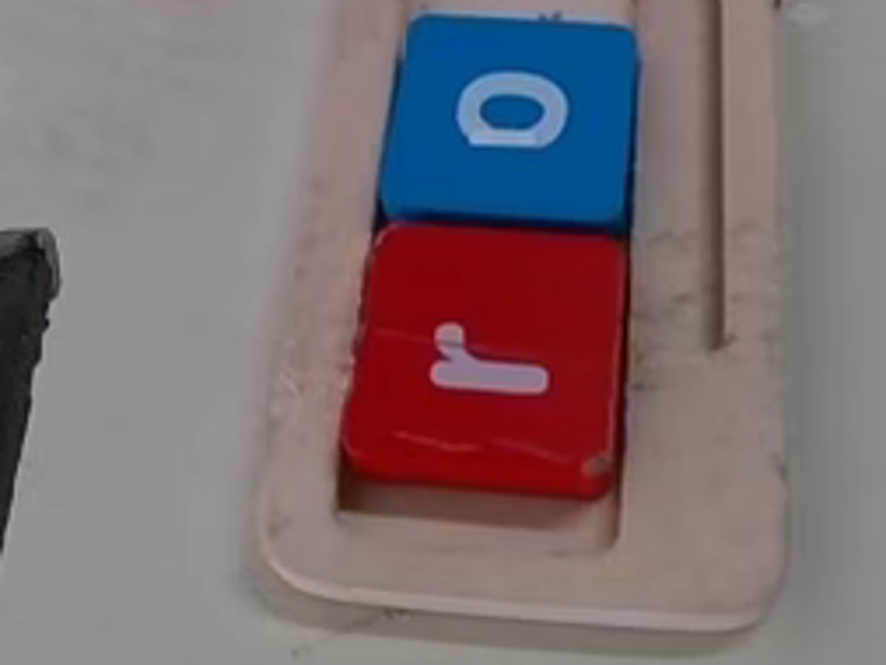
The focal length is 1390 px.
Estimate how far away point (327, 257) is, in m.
0.175
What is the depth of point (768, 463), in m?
0.156
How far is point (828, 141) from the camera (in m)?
0.180
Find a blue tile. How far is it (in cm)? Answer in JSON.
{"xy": [513, 110], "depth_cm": 17.7}
